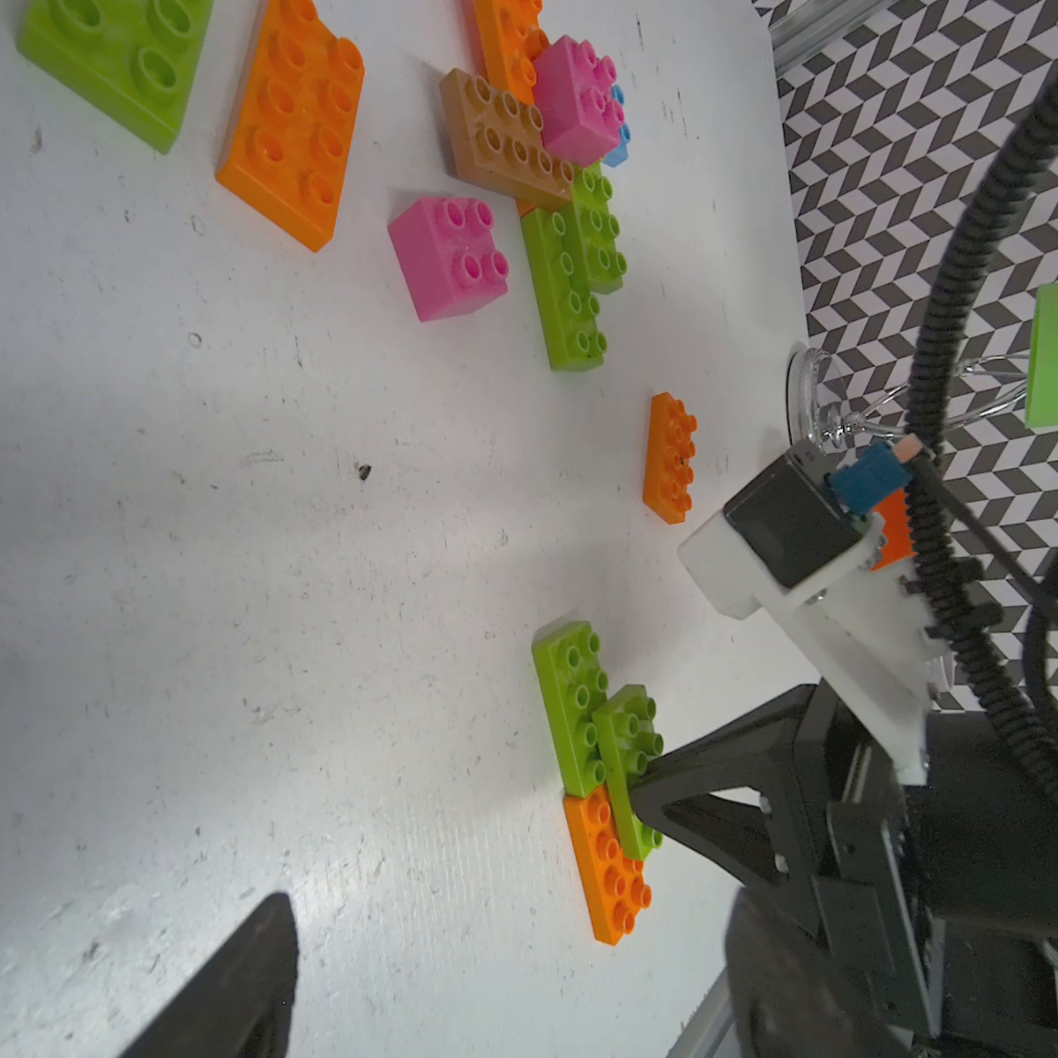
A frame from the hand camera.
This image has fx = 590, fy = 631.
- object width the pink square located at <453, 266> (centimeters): 3.6
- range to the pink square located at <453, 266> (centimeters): 20.2
